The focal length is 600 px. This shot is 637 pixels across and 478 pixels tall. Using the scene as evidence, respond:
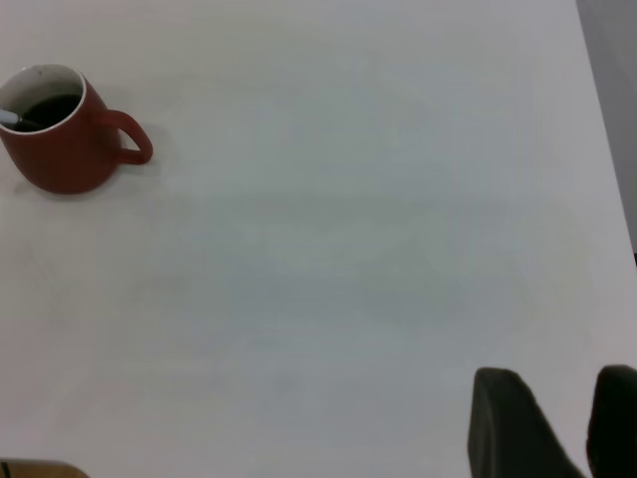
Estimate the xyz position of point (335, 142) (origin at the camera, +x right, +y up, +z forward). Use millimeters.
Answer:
(23, 100, 600)

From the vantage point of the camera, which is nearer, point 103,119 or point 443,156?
point 103,119

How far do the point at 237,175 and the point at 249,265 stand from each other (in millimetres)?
98

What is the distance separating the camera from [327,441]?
1.511 feet

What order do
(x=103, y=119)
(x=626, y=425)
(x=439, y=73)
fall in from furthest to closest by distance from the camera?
(x=439, y=73) > (x=103, y=119) > (x=626, y=425)

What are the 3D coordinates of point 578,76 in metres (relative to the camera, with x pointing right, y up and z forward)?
(0.277, 0.175, 0.637)

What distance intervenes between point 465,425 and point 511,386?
0.378 metres

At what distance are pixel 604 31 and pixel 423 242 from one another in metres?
0.433

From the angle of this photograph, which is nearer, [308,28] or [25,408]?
[25,408]

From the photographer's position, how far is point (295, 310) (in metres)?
0.514

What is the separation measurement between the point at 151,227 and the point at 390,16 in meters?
0.361

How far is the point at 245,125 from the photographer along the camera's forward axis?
612mm

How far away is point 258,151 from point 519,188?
0.251m

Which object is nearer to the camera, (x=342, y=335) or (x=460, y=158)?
(x=342, y=335)

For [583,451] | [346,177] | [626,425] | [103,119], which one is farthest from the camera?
[346,177]

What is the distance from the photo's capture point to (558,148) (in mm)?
592

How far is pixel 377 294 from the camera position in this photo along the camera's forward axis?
52.0 cm

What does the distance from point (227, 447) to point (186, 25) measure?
0.464 metres

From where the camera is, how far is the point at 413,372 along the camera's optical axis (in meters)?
0.486

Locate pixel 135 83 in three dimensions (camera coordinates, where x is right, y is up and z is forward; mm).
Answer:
(-186, 169, 641)

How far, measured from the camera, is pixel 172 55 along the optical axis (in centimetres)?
66.1

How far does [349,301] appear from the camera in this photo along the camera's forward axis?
51.6 centimetres

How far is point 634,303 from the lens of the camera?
0.512 metres
